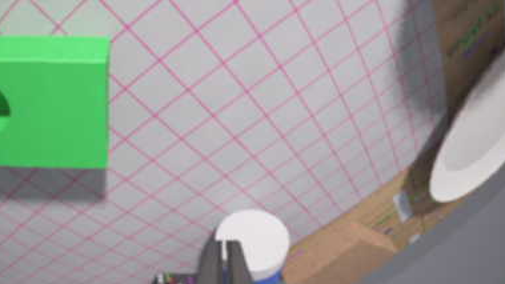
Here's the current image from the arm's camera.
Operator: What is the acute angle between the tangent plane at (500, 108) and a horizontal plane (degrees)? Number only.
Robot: 0
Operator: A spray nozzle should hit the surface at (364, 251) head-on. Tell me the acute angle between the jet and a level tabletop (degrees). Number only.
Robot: 90
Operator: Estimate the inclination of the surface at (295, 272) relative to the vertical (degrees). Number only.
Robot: 0
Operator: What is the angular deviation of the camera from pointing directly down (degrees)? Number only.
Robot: 45
